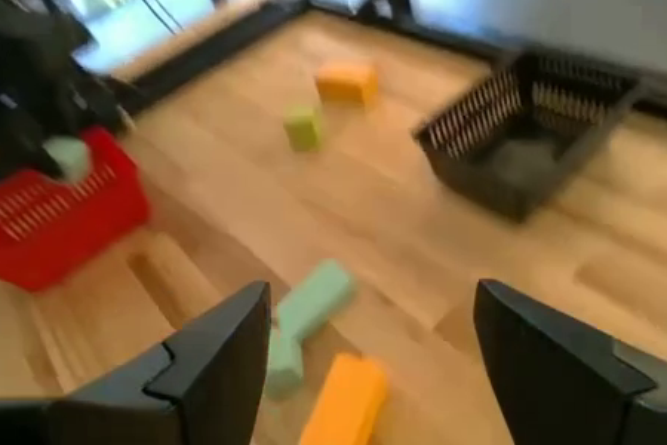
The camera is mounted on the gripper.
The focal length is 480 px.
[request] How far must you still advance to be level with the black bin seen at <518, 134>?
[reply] About 34.0 centimetres, forward only.
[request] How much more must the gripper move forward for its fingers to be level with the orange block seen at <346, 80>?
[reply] Estimated 43.8 centimetres.
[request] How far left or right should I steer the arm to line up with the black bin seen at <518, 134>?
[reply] Looks like 15.6 centimetres right.
